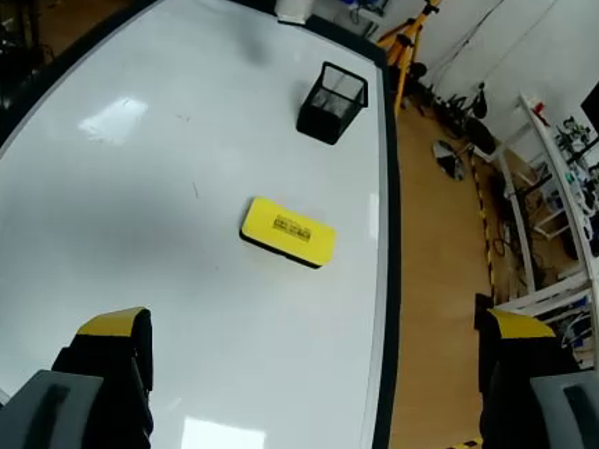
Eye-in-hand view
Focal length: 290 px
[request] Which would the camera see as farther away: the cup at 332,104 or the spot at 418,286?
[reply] The spot at 418,286
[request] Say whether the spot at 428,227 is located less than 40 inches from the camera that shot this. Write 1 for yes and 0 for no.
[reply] 0
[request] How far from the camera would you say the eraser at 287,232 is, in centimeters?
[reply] 33.7 centimeters
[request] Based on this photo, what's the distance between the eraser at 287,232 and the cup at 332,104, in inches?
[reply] 7.8 inches
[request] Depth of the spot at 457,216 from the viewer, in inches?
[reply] 70.1 inches
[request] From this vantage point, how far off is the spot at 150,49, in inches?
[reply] 16.1 inches
